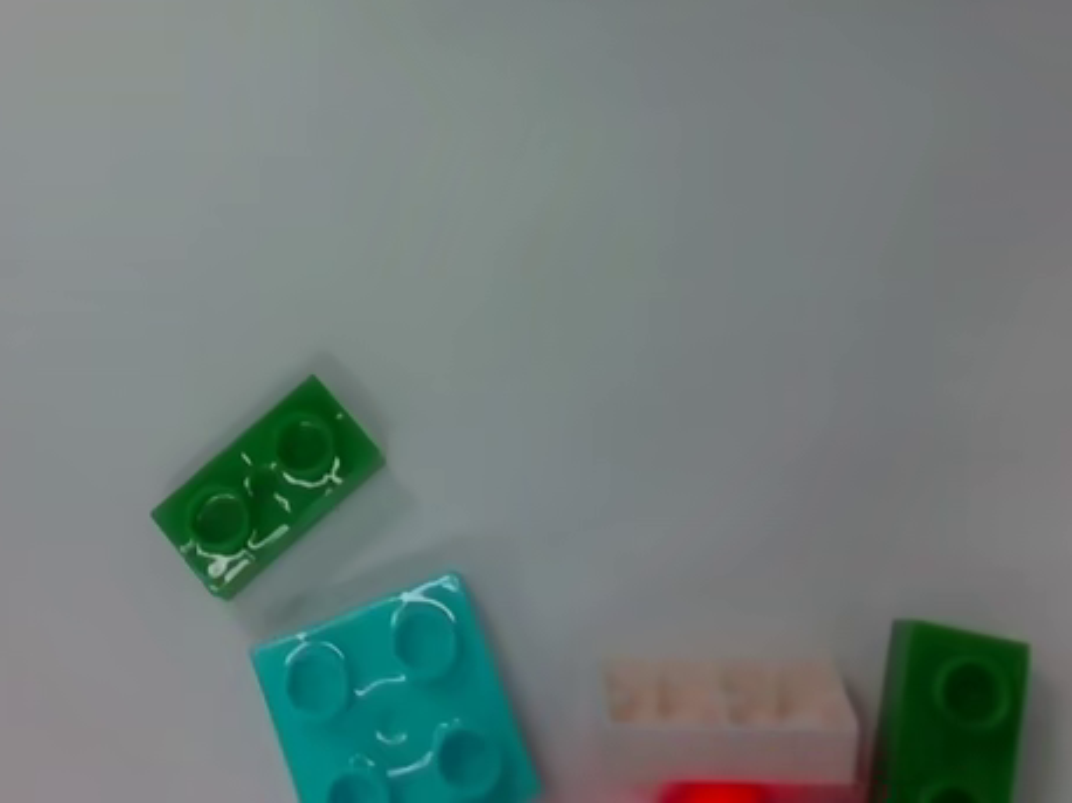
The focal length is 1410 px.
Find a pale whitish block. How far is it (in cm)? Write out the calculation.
Pixel: (733, 724)
Edge pixels: (607, 721), (855, 721)
Size in the image = 855 - 607 = 248 px
Physical size ≈ 3.2 cm
Depth = focal length * physical size / size in the image = 1410 * 3.2 / 248 = 18.2 cm
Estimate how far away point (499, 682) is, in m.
0.191
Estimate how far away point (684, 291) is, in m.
0.212
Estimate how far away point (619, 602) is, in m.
0.201
